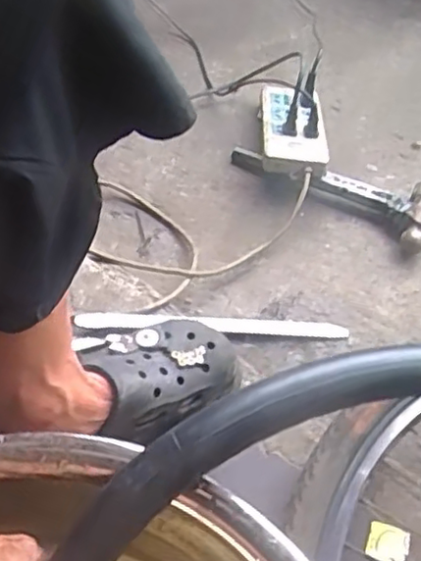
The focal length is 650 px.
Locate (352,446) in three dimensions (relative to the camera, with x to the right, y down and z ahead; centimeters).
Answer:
(12.0, 13.9, 55.0)

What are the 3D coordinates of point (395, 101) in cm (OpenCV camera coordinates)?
(29.1, -28.1, 99.1)

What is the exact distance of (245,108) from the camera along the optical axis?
0.96 meters

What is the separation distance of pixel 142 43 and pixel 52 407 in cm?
28.2

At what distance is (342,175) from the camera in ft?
2.83

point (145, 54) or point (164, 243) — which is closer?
point (145, 54)

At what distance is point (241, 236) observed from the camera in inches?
32.33

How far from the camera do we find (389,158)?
922mm

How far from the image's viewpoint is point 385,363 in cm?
43.7

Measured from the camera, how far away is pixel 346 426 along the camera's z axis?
561 millimetres

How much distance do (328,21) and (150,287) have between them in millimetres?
690

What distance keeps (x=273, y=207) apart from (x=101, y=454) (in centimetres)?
47.9

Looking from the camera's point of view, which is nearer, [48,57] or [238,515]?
[48,57]

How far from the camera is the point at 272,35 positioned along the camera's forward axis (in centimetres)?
110.5

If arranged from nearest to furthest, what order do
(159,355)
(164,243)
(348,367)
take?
(348,367) → (159,355) → (164,243)

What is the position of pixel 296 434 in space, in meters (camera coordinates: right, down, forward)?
(0.080, 0.142, 0.606)

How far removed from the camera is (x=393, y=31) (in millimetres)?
1146

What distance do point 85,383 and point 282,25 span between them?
81.9cm

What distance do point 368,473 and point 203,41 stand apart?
752 millimetres

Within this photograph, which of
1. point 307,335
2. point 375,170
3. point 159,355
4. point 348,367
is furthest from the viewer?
point 375,170

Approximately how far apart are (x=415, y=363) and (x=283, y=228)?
0.40 metres

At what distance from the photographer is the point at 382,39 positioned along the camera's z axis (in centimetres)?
112.7

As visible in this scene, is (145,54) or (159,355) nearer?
(145,54)
